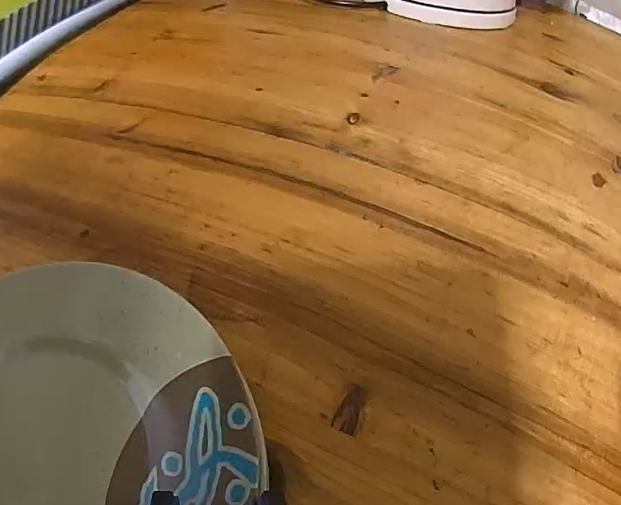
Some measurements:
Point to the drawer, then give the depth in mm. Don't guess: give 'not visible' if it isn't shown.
not visible
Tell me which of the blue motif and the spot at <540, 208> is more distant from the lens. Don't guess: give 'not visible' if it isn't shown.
spot at <540, 208>
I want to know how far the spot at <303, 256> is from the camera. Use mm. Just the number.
209
